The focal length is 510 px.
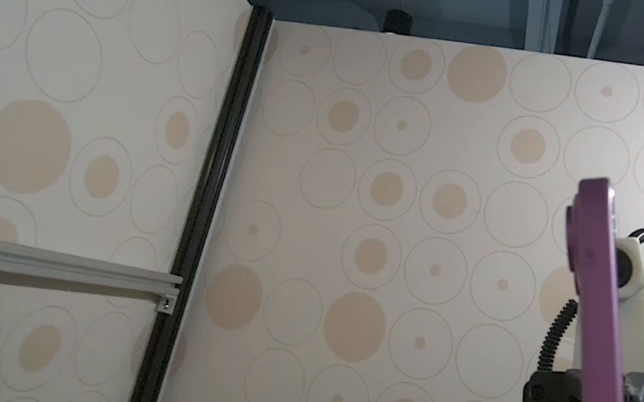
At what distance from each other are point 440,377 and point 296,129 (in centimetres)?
49.0

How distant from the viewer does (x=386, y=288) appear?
852 mm

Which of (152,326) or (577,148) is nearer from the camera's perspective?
(577,148)

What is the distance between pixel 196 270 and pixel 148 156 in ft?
0.698

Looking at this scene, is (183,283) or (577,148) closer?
(577,148)

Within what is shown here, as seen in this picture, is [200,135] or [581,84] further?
[200,135]

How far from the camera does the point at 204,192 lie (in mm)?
983

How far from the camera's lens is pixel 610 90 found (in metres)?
0.803

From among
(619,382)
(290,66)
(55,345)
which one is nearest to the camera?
(619,382)

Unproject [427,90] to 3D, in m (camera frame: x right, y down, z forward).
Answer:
(0.196, -0.188, 0.919)

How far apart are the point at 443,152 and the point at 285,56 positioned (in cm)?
36.9

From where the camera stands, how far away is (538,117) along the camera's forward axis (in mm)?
834

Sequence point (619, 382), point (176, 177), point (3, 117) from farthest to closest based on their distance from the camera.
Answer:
point (176, 177) → point (3, 117) → point (619, 382)

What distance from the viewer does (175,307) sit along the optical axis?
3.113 ft

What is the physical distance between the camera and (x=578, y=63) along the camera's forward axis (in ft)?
2.741

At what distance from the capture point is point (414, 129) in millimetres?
908

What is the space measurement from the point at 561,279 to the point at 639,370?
1.779 ft

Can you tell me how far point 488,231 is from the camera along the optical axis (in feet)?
2.679

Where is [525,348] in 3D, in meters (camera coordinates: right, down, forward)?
(0.318, 0.216, 0.751)

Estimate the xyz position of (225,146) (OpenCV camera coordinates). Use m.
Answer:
(-0.164, -0.092, 0.996)

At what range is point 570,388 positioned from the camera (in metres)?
0.245

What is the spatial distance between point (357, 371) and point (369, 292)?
0.396ft

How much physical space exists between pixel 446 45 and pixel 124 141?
1.812 ft
